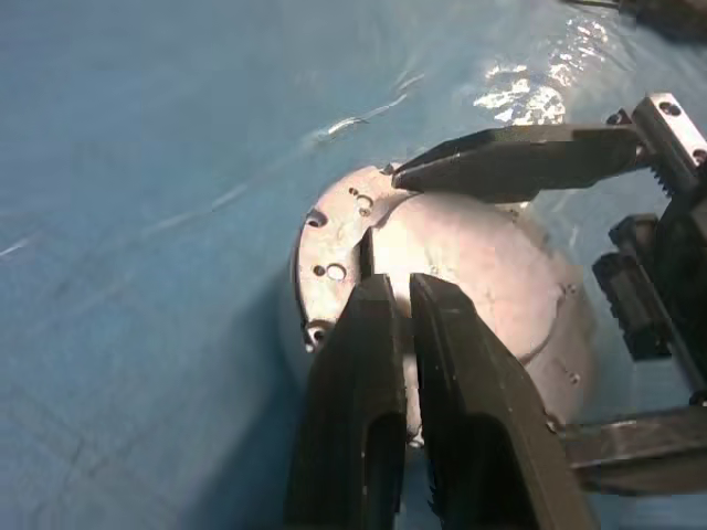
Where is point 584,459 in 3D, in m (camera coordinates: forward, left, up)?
(0.084, -0.045, -0.038)

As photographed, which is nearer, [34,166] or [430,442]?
[430,442]

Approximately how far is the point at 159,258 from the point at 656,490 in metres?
0.15

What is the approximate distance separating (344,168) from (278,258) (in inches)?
2.64

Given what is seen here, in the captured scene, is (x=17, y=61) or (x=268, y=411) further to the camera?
(x=17, y=61)

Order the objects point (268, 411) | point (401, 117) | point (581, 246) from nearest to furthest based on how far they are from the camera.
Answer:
point (268, 411) < point (581, 246) < point (401, 117)

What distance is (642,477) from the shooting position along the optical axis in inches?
3.35

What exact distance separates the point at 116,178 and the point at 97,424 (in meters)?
0.09

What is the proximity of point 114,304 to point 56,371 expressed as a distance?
0.02 metres

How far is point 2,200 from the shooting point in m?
0.14

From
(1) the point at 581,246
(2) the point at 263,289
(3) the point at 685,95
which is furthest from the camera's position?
(3) the point at 685,95

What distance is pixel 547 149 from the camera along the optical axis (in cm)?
12.6

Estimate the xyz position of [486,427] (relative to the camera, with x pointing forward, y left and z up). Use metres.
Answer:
(0.061, -0.019, -0.023)

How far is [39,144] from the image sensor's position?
6.31 inches

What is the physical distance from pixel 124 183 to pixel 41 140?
0.04 m

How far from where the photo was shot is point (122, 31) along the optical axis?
0.729ft

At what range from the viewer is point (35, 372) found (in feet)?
0.37

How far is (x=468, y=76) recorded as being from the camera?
0.32m

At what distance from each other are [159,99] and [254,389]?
145mm

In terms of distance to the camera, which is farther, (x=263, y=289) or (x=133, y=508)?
(x=263, y=289)

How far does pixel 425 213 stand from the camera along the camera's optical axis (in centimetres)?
12.8

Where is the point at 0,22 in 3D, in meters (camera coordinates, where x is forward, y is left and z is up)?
(0.197, 0.162, 0.112)

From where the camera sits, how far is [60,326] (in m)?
0.12
